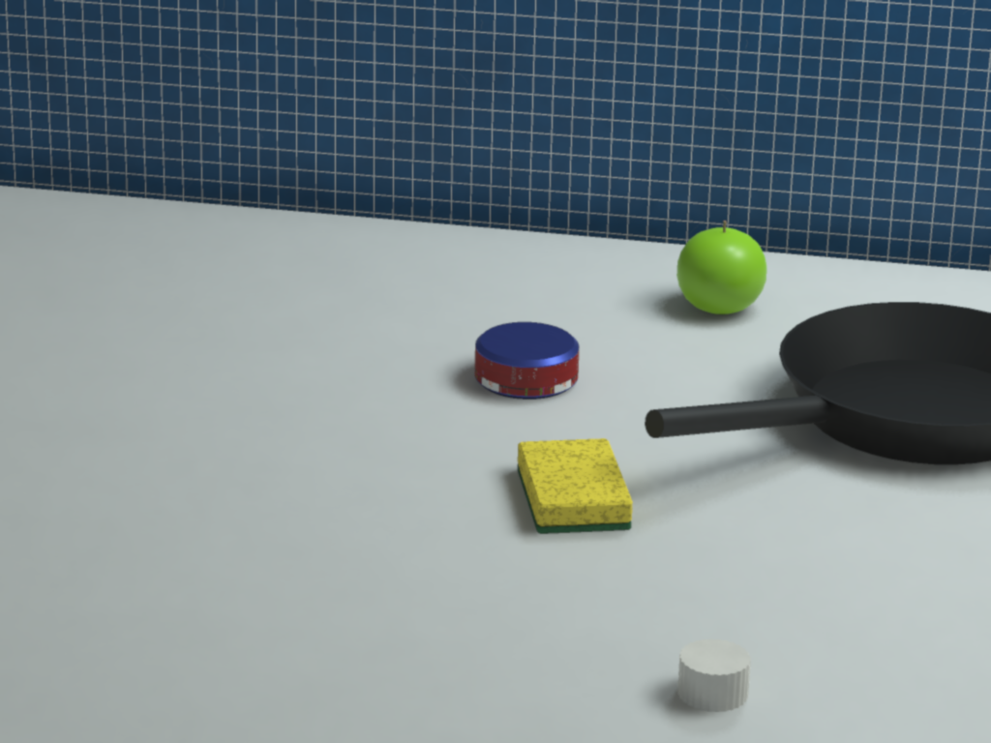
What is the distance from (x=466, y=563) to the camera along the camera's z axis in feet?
6.617

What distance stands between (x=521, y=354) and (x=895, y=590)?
413 mm

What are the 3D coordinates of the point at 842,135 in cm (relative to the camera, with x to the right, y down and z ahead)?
(31.5, -21.4, 255.1)

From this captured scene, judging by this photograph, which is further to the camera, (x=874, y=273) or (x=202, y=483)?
(x=874, y=273)

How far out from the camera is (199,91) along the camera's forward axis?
264.3 centimetres

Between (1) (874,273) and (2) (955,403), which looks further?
(1) (874,273)

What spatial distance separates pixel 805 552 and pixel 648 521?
0.394 ft

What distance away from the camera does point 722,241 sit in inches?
94.65

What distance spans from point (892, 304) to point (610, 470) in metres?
0.374

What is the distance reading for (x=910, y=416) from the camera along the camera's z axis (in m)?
2.248

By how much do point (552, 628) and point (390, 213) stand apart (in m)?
0.807

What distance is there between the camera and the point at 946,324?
7.706ft

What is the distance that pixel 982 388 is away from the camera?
7.547 ft

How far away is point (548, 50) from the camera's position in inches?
101.06

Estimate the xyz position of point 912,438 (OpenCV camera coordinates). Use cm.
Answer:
(32.0, 5.2, 215.7)

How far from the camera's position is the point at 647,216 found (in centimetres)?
261.6

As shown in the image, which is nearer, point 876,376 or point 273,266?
point 876,376
